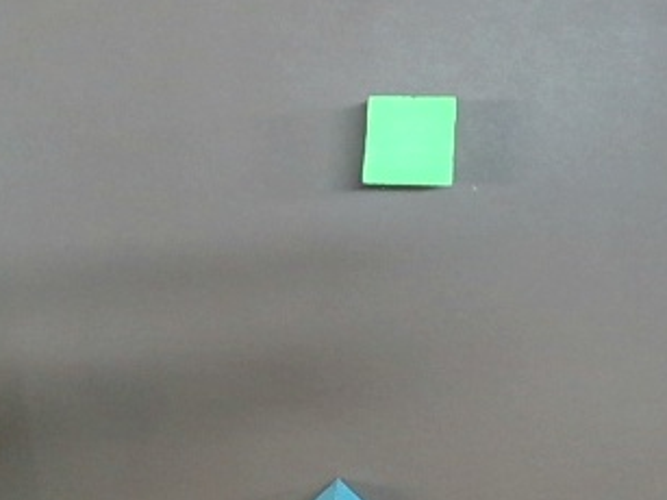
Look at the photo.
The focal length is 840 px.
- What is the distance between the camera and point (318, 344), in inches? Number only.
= 25
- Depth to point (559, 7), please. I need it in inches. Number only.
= 23
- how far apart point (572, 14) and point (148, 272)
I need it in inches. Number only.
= 14
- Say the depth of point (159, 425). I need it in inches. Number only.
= 26
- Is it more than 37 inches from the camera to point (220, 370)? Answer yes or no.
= no
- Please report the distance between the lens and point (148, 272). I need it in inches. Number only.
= 25
